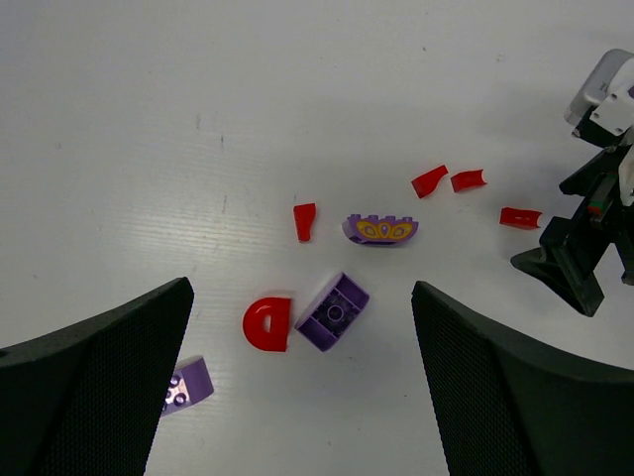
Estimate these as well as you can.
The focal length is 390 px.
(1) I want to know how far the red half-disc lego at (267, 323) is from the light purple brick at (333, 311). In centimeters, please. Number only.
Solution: 6.1
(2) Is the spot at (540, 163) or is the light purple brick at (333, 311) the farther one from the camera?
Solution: spot at (540, 163)
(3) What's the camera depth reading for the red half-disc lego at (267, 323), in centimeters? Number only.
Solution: 33.9
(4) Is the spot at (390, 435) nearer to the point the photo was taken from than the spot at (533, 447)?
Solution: No.
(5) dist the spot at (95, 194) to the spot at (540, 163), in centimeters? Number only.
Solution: 43.0
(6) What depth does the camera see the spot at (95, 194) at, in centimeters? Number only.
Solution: 33.8
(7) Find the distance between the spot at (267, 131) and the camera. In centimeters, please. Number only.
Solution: 36.2
